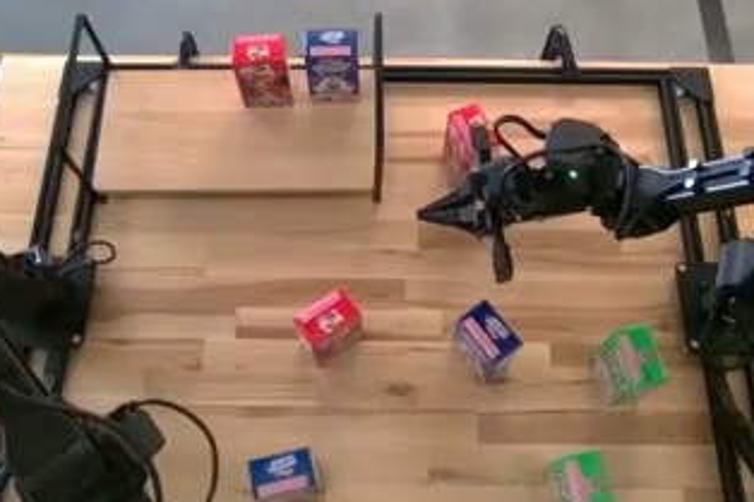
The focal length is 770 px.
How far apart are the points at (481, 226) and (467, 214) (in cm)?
2.1
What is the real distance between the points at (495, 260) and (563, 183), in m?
0.112
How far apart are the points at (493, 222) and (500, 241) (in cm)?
3.1
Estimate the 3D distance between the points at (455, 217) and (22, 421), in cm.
49.4
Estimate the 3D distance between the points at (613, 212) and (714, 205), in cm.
10.1
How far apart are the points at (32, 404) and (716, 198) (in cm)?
66.4
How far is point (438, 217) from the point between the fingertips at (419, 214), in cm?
2.6
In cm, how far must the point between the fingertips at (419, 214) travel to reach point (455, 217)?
4.6
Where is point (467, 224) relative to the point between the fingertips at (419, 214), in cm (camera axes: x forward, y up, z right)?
0.0, -1.1, 5.7
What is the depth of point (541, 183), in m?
0.872
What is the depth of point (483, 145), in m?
0.896
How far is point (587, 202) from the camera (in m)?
0.874
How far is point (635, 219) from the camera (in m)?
0.847
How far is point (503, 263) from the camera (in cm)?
84.7
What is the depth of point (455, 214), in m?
0.891
